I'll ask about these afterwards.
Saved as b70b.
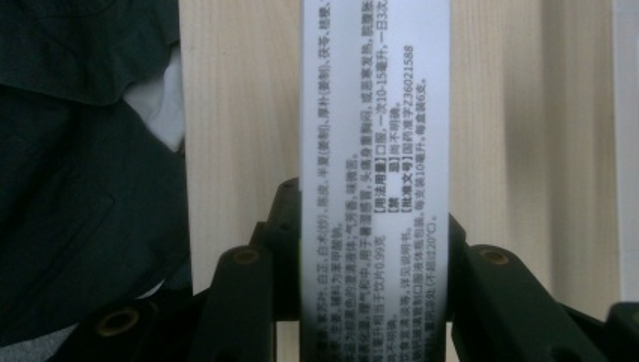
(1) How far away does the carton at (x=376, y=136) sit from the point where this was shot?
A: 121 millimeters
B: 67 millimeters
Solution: B: 67 millimeters
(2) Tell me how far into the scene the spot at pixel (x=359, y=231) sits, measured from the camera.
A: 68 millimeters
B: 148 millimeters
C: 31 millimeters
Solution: A: 68 millimeters
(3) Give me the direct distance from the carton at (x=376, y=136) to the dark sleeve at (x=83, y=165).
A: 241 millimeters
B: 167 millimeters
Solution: A: 241 millimeters
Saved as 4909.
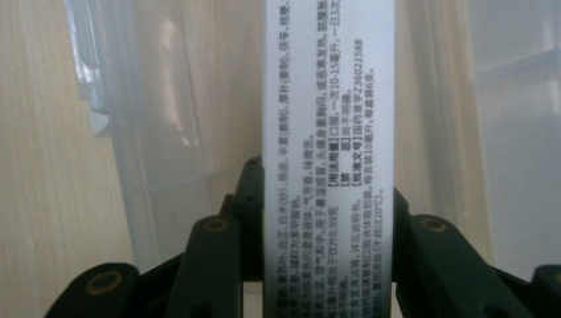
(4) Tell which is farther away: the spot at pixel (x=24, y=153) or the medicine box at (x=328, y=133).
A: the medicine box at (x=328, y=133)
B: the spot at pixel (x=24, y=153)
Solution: B: the spot at pixel (x=24, y=153)
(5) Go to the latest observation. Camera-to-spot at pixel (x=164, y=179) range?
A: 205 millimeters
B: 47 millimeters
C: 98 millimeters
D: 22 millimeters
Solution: A: 205 millimeters
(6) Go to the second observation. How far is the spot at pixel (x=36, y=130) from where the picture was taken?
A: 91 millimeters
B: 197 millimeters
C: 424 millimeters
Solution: B: 197 millimeters
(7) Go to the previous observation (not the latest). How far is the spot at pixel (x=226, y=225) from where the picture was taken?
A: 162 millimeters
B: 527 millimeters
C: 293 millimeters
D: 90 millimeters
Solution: A: 162 millimeters
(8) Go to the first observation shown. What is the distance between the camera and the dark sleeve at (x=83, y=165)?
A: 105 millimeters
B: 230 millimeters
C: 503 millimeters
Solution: B: 230 millimeters
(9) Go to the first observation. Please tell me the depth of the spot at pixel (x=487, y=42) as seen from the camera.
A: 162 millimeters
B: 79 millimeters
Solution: A: 162 millimeters
